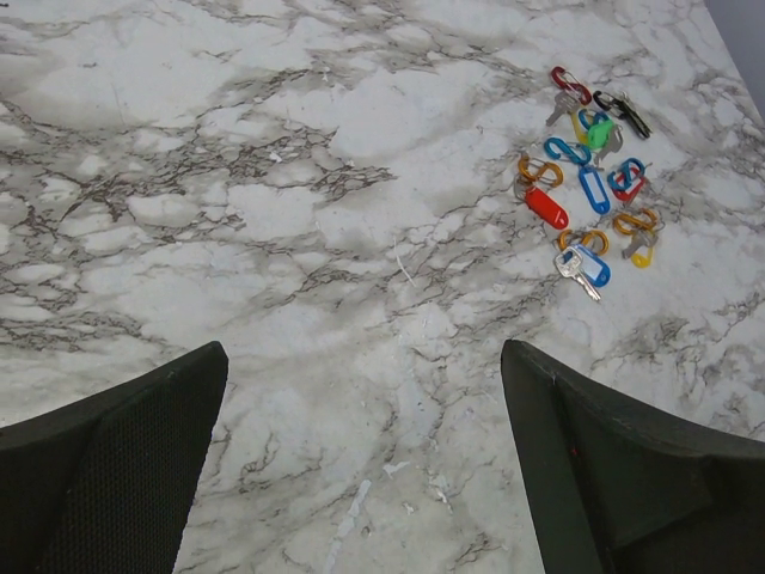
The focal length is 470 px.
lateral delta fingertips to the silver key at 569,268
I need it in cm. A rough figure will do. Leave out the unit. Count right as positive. 16
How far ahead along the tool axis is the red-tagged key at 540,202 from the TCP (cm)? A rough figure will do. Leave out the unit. 24
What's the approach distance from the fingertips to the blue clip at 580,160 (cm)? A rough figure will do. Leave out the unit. 29
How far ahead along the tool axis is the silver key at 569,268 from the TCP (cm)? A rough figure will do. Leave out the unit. 19
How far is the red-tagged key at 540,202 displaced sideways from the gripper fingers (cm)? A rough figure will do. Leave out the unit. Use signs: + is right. 14
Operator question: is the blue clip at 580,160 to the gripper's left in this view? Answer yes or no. No.
